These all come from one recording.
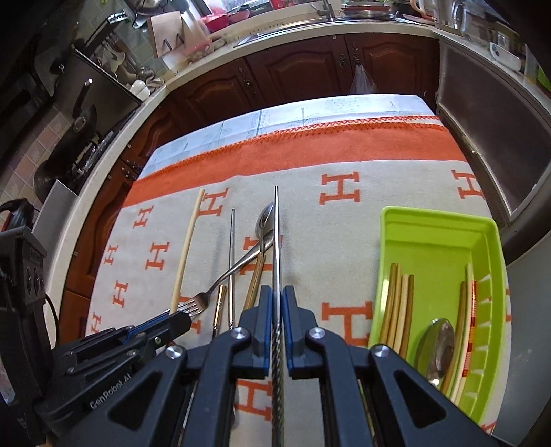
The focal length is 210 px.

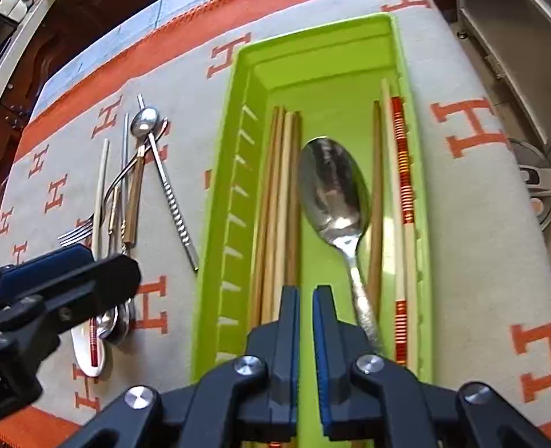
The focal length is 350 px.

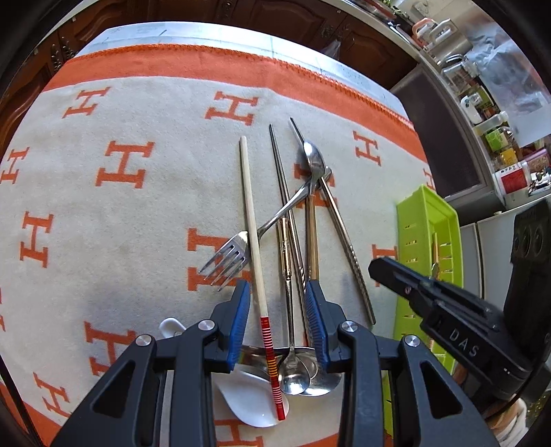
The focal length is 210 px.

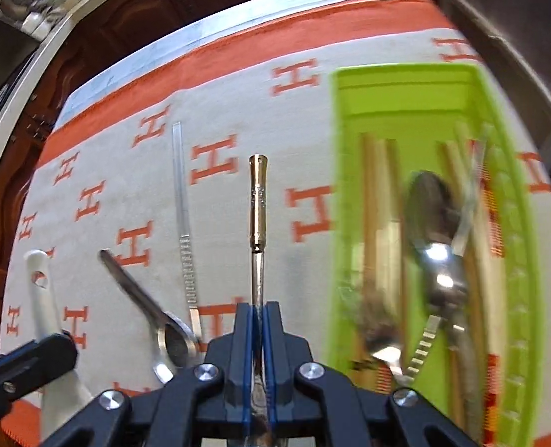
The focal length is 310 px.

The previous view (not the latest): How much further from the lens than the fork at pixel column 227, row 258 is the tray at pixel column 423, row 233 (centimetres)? By about 4cm.
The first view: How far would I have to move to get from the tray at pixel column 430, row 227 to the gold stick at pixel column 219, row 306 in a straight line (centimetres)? I get 21cm.
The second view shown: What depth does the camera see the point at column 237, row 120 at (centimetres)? 22cm from the camera.
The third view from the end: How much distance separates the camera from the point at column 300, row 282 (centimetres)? It's about 20cm away.
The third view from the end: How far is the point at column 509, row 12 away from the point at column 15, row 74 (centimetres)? They're about 114cm apart.
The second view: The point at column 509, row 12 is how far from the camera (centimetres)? Its depth is about 54cm.
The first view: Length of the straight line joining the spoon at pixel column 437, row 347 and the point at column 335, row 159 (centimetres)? Roughly 23cm.
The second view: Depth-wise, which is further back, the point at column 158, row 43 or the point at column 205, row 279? The farther one is the point at column 158, row 43.
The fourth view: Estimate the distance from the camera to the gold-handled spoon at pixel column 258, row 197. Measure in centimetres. Roughly 14cm.
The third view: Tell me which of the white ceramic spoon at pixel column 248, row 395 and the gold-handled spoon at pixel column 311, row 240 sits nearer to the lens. Pretty sure it's the white ceramic spoon.
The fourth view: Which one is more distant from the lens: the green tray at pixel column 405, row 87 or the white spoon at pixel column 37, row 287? I think the green tray.
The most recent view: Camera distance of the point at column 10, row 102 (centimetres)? Approximately 43cm.
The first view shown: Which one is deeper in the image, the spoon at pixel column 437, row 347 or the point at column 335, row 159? It would be the point at column 335, row 159.
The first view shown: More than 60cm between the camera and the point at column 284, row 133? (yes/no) no
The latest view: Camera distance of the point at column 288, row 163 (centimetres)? Looks like 24cm.
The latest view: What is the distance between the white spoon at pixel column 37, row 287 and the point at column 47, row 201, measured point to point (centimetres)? About 33cm.
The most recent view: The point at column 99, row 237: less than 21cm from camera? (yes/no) no
